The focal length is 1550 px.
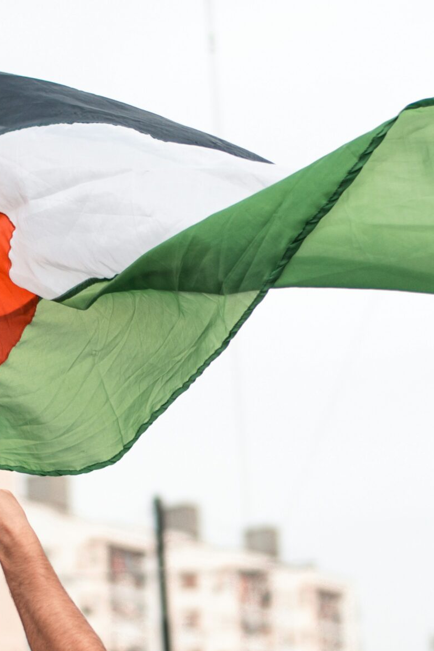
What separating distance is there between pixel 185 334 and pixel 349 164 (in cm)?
67

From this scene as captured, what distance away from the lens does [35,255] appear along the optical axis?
4660mm

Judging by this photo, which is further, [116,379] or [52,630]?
[116,379]

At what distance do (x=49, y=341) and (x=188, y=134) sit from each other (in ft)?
2.59

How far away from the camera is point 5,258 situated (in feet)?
15.5

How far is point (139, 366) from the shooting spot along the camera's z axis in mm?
4430

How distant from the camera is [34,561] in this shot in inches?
118

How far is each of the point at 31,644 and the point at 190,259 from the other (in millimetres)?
1651

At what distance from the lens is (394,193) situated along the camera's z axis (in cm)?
417

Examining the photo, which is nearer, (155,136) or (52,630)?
(52,630)

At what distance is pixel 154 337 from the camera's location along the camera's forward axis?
444 cm

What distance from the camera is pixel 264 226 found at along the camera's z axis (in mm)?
4217

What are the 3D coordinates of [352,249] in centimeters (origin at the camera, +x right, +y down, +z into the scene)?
(36, -20, 419)

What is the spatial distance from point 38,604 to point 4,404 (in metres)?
1.73

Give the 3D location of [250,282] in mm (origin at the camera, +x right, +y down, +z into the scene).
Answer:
(91, -116, 4239)

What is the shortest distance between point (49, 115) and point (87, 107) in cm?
14

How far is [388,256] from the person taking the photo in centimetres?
418

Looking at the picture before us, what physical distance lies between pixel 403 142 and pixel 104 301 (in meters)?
1.01

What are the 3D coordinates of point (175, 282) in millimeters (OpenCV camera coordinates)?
(-117, -122, 4403)

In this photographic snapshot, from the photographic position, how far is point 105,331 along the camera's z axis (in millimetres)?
4527
